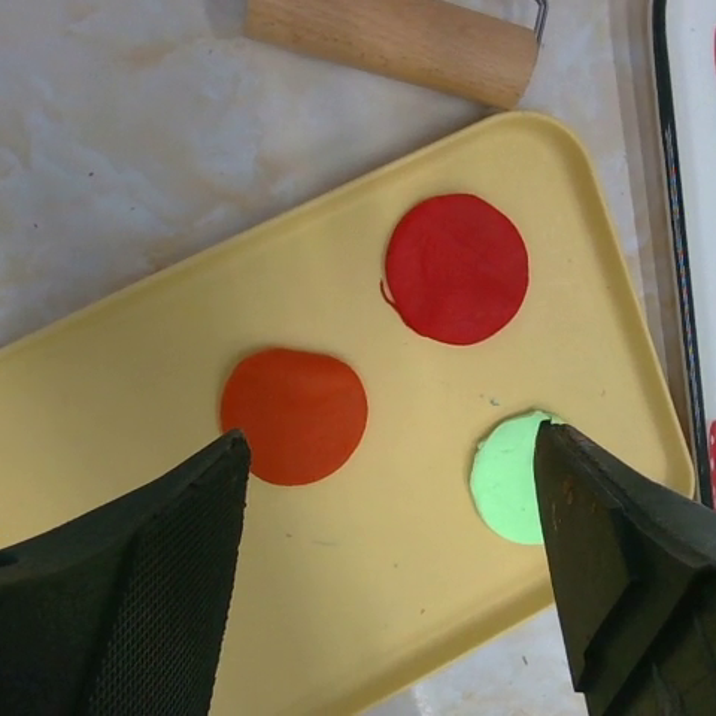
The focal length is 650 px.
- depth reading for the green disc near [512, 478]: 300 millimeters.
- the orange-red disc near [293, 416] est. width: 62 millimeters.
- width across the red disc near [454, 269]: 62 millimeters.
